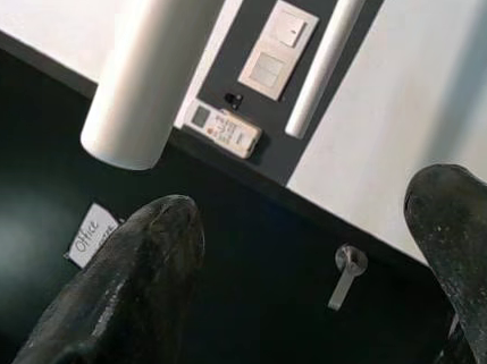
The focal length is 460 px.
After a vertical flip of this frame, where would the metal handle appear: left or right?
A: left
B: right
B
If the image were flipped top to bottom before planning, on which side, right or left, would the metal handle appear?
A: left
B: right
B
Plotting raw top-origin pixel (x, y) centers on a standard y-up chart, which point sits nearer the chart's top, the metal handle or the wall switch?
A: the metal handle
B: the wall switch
A
